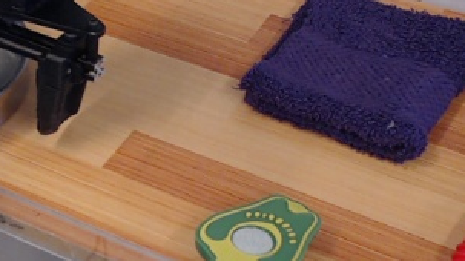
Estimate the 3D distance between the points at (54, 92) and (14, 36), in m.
0.036
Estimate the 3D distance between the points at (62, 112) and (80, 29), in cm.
5.9
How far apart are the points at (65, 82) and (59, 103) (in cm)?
1.3
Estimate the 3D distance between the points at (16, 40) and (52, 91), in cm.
3.2
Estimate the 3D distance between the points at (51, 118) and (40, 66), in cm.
3.0
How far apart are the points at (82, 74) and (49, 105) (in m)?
0.023
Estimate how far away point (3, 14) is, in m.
0.445
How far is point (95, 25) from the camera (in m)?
0.443
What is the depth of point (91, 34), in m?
0.439
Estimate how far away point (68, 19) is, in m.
0.445
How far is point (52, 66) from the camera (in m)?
0.447
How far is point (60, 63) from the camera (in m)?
0.444
